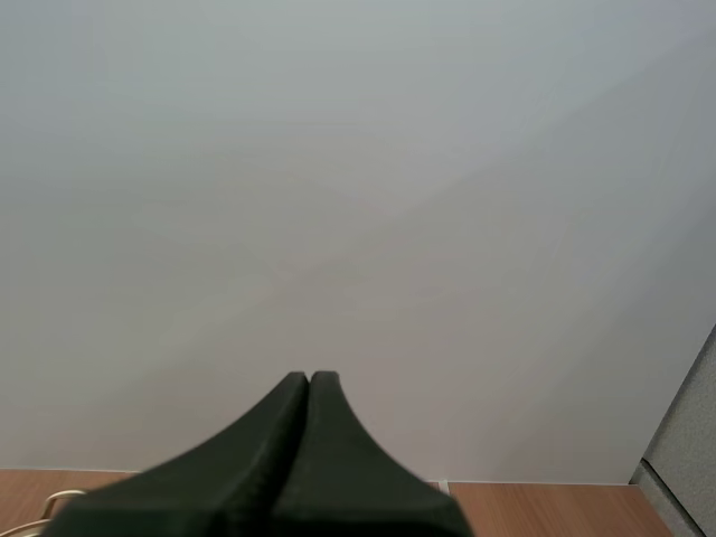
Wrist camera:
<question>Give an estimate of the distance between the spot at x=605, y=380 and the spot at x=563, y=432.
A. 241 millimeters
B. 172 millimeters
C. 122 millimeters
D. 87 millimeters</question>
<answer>D</answer>
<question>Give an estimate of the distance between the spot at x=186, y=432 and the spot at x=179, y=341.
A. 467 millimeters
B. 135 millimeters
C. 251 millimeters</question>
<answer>B</answer>
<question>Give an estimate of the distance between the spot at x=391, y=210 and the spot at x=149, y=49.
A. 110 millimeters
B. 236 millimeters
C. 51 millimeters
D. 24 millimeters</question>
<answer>B</answer>
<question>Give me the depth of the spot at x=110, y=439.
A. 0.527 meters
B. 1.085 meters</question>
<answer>A</answer>
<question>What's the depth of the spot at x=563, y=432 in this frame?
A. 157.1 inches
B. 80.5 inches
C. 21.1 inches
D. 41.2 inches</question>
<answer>C</answer>
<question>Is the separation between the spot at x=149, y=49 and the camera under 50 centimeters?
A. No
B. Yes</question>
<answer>B</answer>
